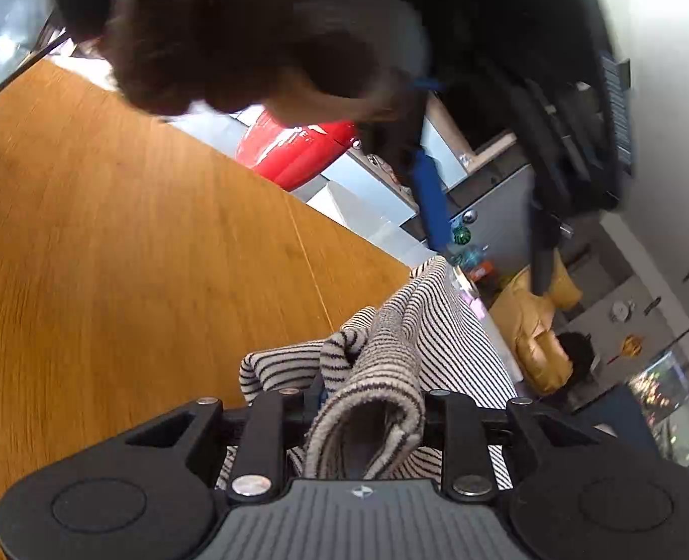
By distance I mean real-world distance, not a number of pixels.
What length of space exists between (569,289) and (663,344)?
3.47 meters

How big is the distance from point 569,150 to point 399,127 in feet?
0.27

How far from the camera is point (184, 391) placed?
14.3 centimetres

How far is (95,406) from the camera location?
0.350ft

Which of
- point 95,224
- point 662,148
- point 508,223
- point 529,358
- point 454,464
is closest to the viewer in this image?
point 454,464

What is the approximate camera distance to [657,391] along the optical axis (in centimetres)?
163.3

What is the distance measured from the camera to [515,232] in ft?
13.47

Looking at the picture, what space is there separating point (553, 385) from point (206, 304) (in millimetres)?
2510

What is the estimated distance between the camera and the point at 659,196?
3.08m

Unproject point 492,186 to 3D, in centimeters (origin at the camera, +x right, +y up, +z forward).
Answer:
(130.0, 83.4, 305.5)

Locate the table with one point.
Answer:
[107, 248]

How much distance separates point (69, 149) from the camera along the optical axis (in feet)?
0.51

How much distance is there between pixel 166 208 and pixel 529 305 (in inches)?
94.90

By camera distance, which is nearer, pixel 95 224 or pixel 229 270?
pixel 95 224

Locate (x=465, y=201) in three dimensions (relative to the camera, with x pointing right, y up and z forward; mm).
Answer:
(1057, 693, 3136)

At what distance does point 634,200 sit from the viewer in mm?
3755

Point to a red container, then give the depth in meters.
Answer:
(298,147), 0.925 meters

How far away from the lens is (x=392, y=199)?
269.7cm

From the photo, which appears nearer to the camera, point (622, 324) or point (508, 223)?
point (508, 223)
